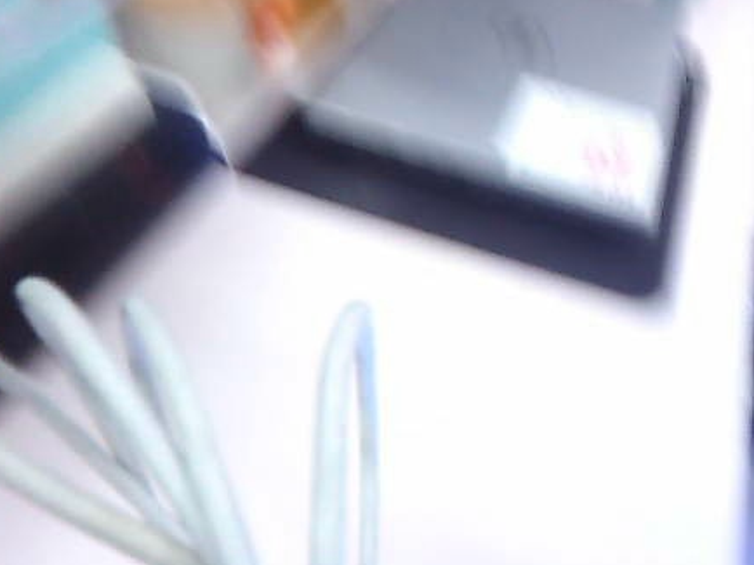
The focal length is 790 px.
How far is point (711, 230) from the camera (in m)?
0.486
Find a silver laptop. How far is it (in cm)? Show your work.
Position in the image: (504, 79)
Endpoints: (366, 36), (675, 125)
Span in pixels = √((675 − 366)² + (125 − 36)²) = 322 px
Real span ≈ 22.1 cm
Depth = focal length × real span / span in pixels = 790 × 22.1 / 322 = 54.2 cm
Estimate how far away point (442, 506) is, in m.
0.335
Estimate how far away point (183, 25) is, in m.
0.433
